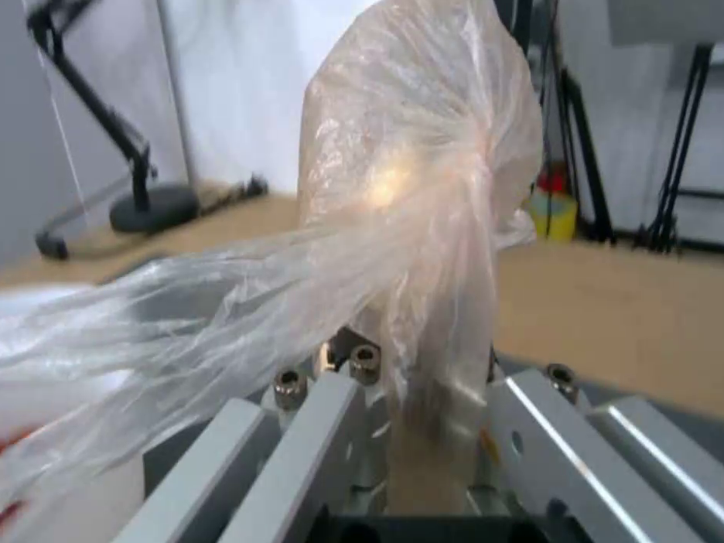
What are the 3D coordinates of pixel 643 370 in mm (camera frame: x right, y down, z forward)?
(263, 69, 347)

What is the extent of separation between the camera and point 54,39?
23.01 inches

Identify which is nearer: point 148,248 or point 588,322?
point 588,322

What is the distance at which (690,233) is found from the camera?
2.17 meters

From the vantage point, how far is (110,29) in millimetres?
757

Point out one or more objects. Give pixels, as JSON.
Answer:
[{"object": "small knotted clear bag", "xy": [425, 216]}]

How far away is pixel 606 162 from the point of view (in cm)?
226.0

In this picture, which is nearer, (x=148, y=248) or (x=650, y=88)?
(x=148, y=248)

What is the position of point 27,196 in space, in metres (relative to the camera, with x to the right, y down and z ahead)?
(-0.770, -0.130, 0.862)

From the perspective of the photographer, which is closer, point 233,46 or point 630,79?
point 233,46

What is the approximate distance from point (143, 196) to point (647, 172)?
2583 millimetres

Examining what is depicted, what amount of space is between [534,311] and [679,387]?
13.4 centimetres

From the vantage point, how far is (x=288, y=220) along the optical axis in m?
0.66

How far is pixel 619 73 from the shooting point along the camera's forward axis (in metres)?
2.11

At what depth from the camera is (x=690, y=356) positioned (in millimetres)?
360

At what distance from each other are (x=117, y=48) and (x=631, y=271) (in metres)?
0.96

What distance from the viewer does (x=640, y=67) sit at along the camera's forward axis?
2.06 meters

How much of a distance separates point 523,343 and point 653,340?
5.28 inches
